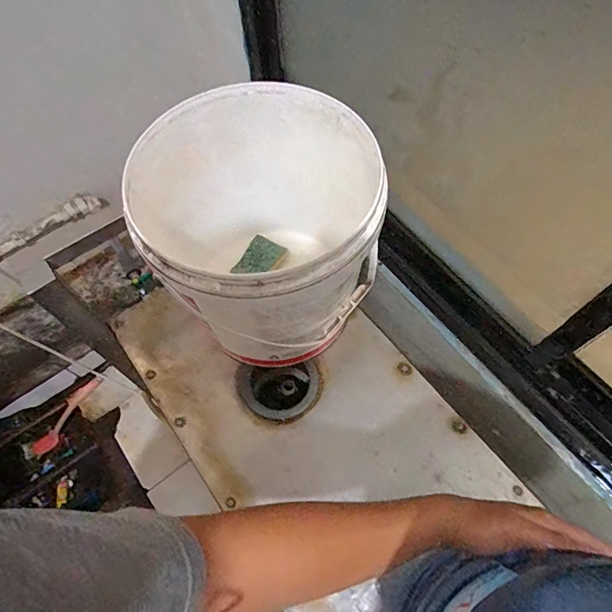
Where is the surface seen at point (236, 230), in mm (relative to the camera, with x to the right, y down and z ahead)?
(-123, -133, 770)

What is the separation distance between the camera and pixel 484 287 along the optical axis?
2.156ft

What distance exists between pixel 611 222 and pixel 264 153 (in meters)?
0.46

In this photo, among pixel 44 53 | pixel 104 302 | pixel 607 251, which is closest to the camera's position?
pixel 607 251

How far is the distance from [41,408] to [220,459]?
1024 mm

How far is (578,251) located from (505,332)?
0.20m

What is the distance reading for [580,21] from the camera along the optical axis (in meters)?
0.37

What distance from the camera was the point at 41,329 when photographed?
113.9 centimetres

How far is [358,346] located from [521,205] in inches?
12.85

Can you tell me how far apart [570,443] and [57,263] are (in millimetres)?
801

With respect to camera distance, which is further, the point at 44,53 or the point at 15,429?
the point at 15,429

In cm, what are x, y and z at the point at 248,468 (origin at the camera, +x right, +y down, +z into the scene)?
(-8.6, 24.4, 65.3)

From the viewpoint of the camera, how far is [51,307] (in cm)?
113.7

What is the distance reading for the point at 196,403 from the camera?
69.2 cm

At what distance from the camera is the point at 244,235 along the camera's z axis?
786mm

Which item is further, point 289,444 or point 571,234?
point 289,444

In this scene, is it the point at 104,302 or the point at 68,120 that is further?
the point at 104,302

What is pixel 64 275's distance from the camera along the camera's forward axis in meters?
1.11

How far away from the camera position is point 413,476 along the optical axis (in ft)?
2.09

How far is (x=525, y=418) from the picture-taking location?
0.69 m

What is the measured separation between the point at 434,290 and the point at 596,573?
0.50m

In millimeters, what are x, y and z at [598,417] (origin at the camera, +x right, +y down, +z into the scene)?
(428, 163, 634)

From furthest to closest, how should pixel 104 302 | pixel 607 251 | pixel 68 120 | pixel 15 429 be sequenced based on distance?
pixel 15 429 > pixel 104 302 > pixel 68 120 > pixel 607 251
